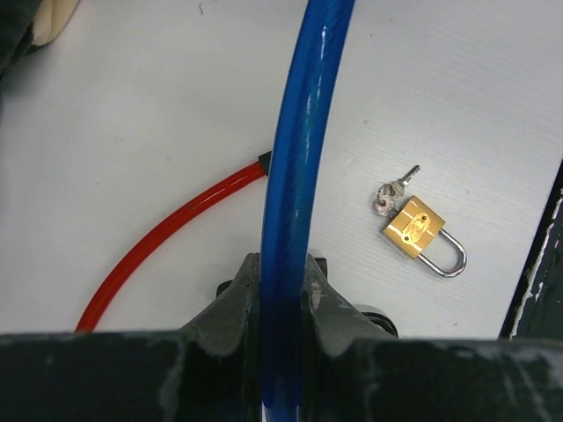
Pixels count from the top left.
How wide should I open the fingers to get around the brass padlock at (412, 230) in m? Approx. 0.032 metres
At what distance from the camera does the small key at (391, 192) appear in m? Approx. 0.288 metres
Find the real distance, not the image one, between the brass padlock at (412, 230) and the small key at (391, 192). (Unit: m) Approx. 0.033 metres
